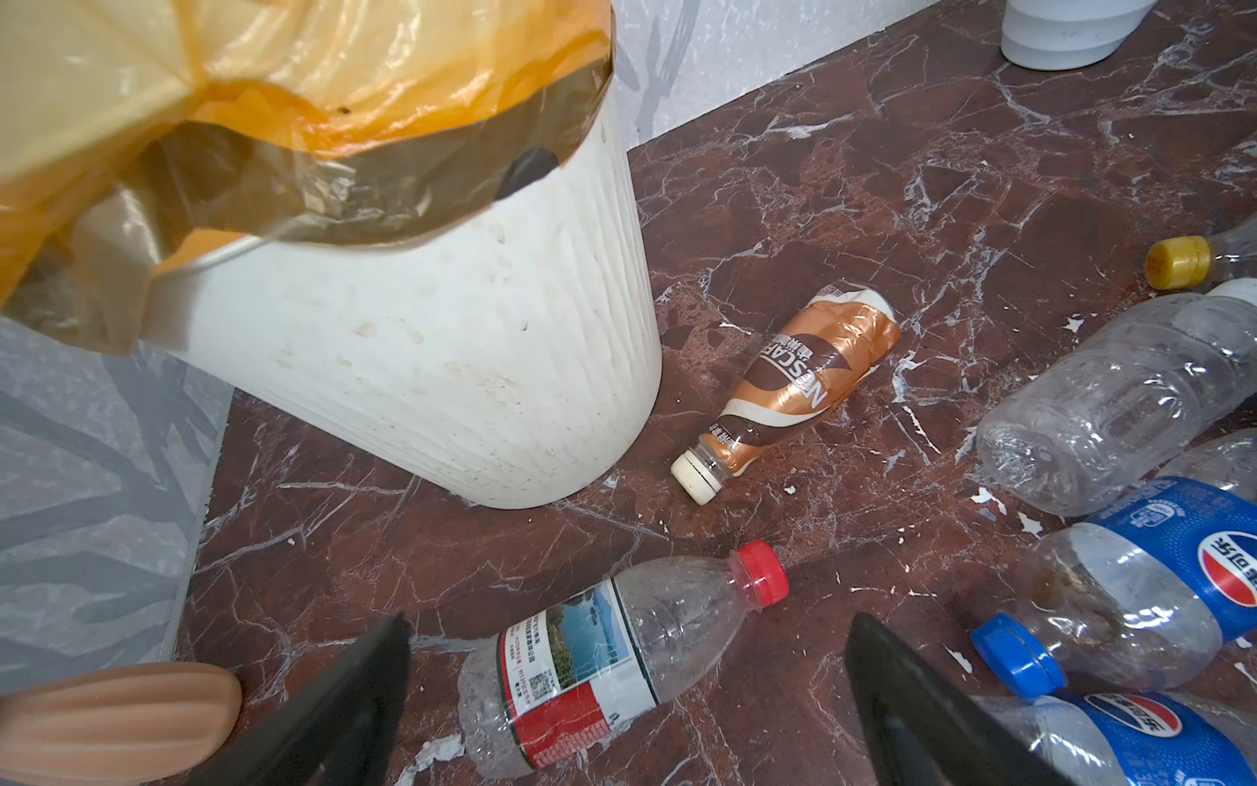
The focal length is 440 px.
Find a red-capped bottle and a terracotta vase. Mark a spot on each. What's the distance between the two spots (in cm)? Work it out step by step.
Red-capped bottle: at (613, 650), depth ≈ 21.1 cm
Terracotta vase: at (115, 727), depth ≈ 24.7 cm
Difference across the image ≈ 28.7 cm
Depth difference = 24.7 - 21.1 = 3.6 cm
Straight-line distance = √(difference across the image² + depth difference²) = √(28.7² + 3.6²) = 28.9 cm
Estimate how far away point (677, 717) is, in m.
0.246
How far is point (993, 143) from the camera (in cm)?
38.8
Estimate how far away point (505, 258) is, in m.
0.161
